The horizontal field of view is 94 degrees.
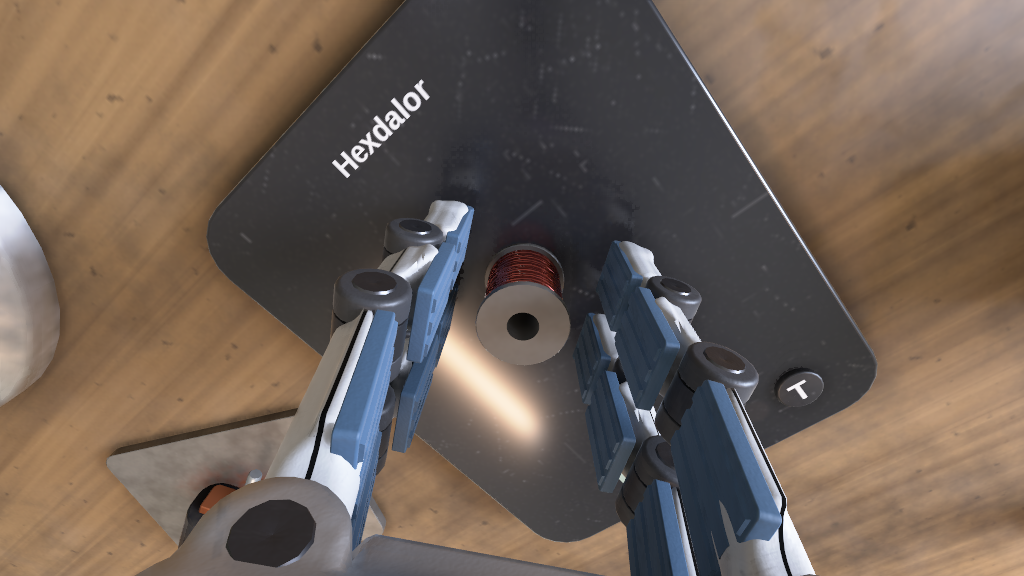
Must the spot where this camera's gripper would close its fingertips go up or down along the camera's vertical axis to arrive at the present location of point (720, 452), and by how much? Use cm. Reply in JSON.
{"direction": "down", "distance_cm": 1.9}

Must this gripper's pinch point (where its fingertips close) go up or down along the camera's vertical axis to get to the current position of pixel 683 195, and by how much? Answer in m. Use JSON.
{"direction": "up", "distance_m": 0.039}

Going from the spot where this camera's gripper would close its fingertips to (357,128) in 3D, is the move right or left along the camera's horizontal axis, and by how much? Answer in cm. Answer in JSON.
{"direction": "left", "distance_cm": 5.4}

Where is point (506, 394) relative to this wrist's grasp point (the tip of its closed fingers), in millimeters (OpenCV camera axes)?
(-7, 36, 51)

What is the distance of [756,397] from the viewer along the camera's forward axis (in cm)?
19.6

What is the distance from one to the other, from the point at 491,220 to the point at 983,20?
0.17 meters

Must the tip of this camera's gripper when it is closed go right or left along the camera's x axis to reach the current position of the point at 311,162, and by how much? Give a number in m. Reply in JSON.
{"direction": "left", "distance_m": 0.071}

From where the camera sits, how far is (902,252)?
0.606 feet

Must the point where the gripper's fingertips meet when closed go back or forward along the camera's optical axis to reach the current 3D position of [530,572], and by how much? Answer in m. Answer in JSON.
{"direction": "back", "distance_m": 0.096}

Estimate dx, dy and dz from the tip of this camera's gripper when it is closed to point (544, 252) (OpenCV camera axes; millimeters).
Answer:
(7, -21, 20)

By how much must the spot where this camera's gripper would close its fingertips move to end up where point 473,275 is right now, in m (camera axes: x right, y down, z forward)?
(-0.019, -0.013, 0.027)

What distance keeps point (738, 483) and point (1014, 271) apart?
0.658 ft

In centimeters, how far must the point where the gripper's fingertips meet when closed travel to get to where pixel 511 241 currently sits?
3.2

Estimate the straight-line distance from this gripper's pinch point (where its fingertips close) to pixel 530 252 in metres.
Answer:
0.03

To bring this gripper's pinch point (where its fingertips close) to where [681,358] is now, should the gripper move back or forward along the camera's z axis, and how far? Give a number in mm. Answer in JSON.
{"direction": "back", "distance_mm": 38}

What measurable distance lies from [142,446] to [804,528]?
343 millimetres

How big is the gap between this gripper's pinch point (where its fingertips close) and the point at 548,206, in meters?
0.04

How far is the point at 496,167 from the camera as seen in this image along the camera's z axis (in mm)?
157

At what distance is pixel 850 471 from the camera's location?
23.6 cm

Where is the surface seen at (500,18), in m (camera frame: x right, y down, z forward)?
(-0.003, -0.078, 0.138)
